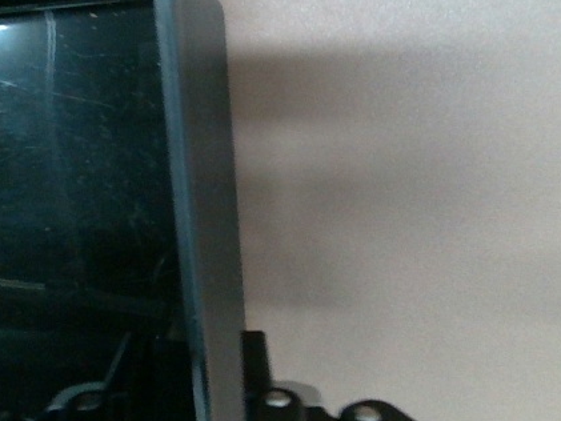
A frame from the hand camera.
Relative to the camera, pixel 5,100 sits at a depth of 22cm.
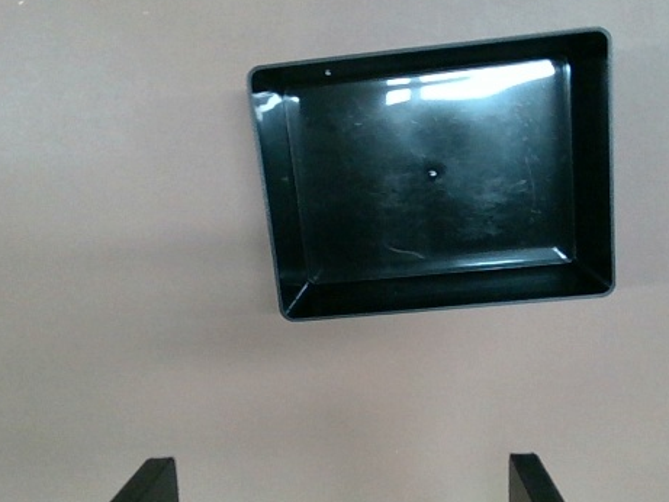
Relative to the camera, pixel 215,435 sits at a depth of 71cm.
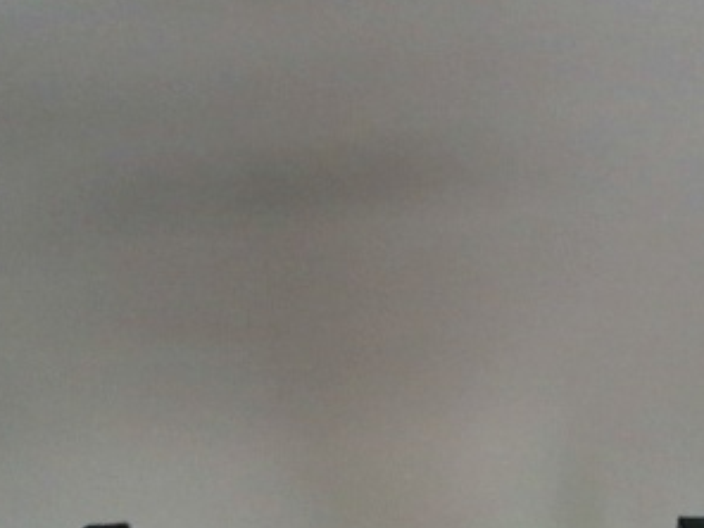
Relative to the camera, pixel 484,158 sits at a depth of 56cm.
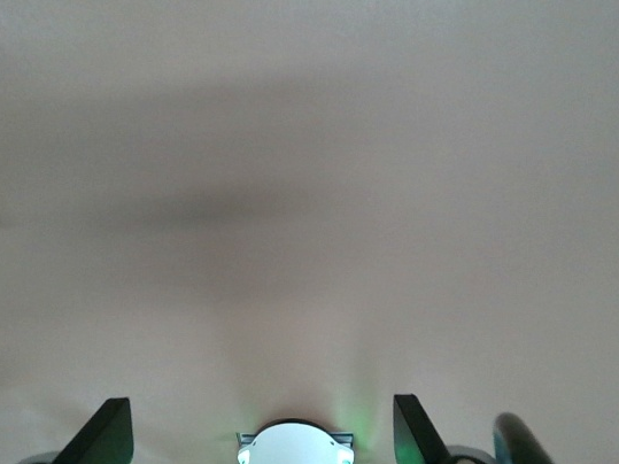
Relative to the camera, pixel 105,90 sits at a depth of 49cm.
